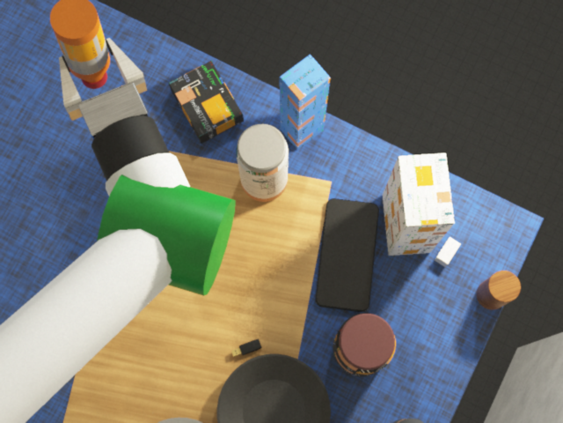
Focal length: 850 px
Let me know whether the spot at x=536, y=50 is farther from the camera than 900 mm. Answer in JSON.
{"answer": true}

In this picture, how far from the camera is the box at x=303, y=101, in mm? Answer in JSON.
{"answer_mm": 1051}

What distance is the block at x=447, y=252 from the camera at, in mm? Answer in JSON.
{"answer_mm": 1161}

Find out if the phone at x=347, y=255 is farther than 500 mm from the camera
Answer in JSON.
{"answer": true}

Figure out whether the jar at x=364, y=345 or the spot at x=98, y=266 is nearer the camera. Answer in JSON.
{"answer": "spot at x=98, y=266"}

If you measured straight from the jar at x=364, y=345 to the spot at x=536, y=50 with a ruler, what would you get, in mm? Answer in JSON.
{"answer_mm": 1478}

I need to know which is nearer the camera, the spot at x=408, y=420 or the spot at x=48, y=172. Answer in JSON.
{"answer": "spot at x=408, y=420"}

Guess how far the spot at x=493, y=245 is from the lens. Measure in mm. Answer in JSON.
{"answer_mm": 1184}

